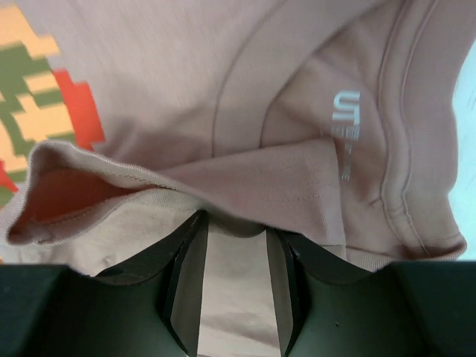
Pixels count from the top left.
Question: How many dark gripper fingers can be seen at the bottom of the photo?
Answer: There are two dark gripper fingers.

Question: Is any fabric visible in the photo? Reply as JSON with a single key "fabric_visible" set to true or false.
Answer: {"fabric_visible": true}

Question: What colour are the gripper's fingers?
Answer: The gripper's fingers are black.

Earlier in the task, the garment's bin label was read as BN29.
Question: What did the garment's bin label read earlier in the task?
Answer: It read BN29.

Question: State the distance between the gripper fingertips and the spot near (37, 111). Measure in centimetres. Return JSON.
Answer: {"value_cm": 10.9}

